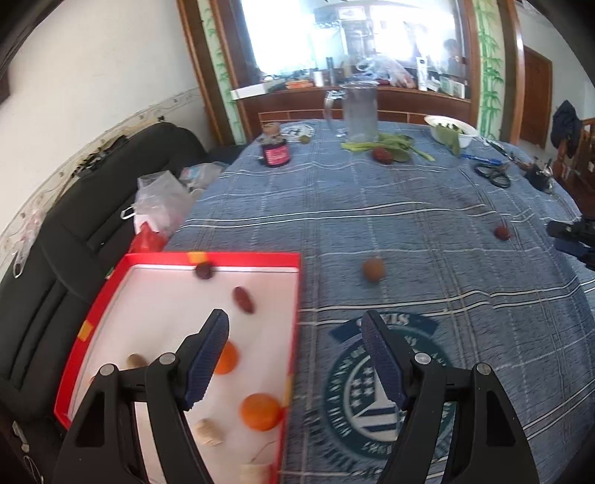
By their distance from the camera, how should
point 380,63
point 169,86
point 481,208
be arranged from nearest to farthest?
1. point 481,208
2. point 380,63
3. point 169,86

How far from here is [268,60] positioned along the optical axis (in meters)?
1.020

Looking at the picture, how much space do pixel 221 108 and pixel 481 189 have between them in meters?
1.505

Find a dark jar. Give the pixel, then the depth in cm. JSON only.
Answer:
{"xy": [275, 152], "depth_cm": 43.3}

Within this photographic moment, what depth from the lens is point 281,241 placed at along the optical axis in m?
0.294

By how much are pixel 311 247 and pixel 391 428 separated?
0.215m

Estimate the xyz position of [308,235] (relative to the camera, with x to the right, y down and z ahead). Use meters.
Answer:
(0.017, -0.021, 0.293)

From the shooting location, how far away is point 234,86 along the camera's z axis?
1019 millimetres

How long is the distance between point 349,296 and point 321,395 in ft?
0.330

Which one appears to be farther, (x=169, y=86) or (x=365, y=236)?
(x=169, y=86)

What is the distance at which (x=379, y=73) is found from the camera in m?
0.782

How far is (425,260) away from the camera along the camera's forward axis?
0.235 metres

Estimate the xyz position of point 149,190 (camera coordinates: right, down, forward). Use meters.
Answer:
(-0.488, -0.208, 0.639)

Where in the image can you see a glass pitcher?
[359, 111]

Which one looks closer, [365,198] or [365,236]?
[365,236]

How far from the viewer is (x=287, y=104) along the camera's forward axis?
97.8 cm

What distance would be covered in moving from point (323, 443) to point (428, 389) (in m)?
0.131

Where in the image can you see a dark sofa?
(74, 231)

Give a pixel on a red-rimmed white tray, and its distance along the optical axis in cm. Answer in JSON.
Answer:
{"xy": [245, 257], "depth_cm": 25.0}

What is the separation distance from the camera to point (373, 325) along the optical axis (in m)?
0.094

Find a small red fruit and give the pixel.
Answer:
(501, 232)

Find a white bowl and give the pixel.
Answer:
(451, 128)

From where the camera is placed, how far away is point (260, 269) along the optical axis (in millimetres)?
256
